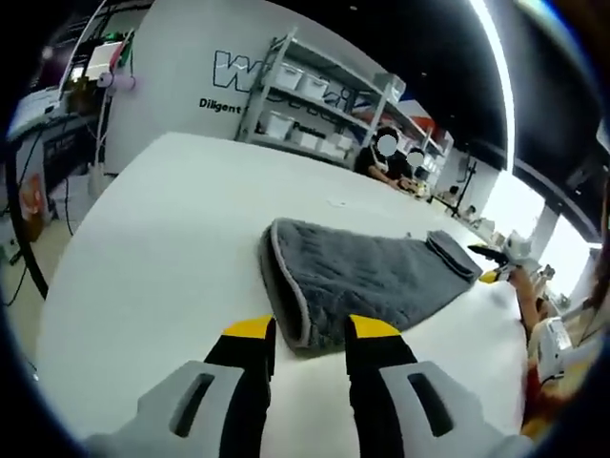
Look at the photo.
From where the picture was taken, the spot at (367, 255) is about 0.26 m away.
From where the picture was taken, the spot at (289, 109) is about 2.39 m away.
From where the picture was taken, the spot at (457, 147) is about 4.51 m away.
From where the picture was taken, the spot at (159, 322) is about 0.10 m away.
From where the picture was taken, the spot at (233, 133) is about 2.21 m away.
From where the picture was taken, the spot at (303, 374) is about 0.11 m away.
